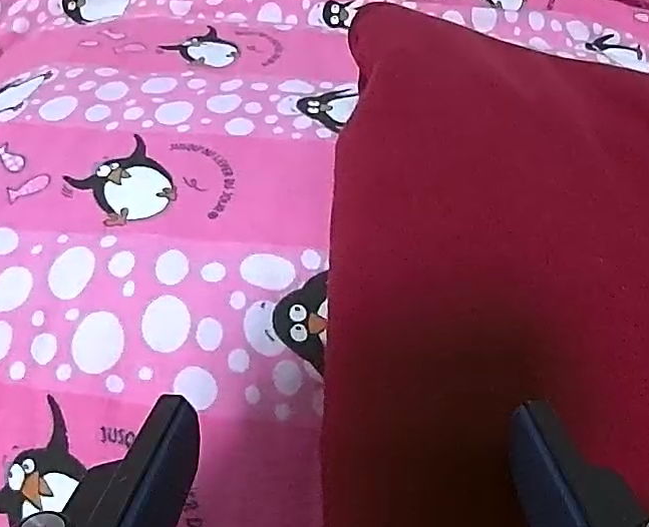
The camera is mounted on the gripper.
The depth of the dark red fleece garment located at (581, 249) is 15.3 centimeters.
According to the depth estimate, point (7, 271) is 21.1 centimeters from the camera.
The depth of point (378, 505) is 12.6 centimeters.
